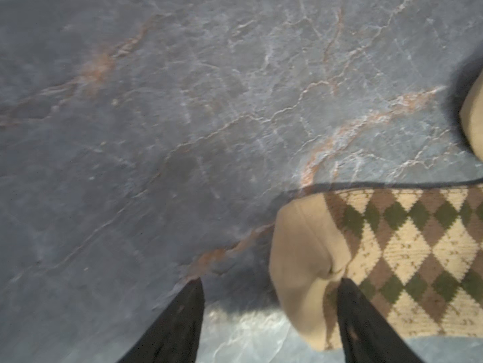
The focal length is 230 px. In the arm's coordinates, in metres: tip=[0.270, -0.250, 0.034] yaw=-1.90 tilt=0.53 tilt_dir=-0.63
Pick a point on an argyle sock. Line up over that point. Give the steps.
Argyle sock: at (463, 261)
Spot straight below the gripper: (258, 272)
Offset right in the picture ≈ 0.120 m
Offset up in the picture ≈ 0.000 m
Picture right, in the arm's axes = (cos(yaw), sin(yaw)) = (cos(-1.90), sin(-1.90)) = (-0.323, -0.946)
Picture up, in the arm's axes = (-sin(yaw), cos(yaw)) = (0.946, -0.323)
Move = offset right × picture right + offset up × picture up = 0.120 × (-0.323, -0.946) + 0.000 × (0.946, -0.323) = (-0.039, -0.114) m
Target = tip + move = (0.270, -0.250) + (-0.039, -0.114) = (0.231, -0.364) m
Length of the move = √((-0.039)² + (-0.114)²) = 0.120 m
Lined up already (within 0.02 m)? 0.120 ≥ 0.02, so no
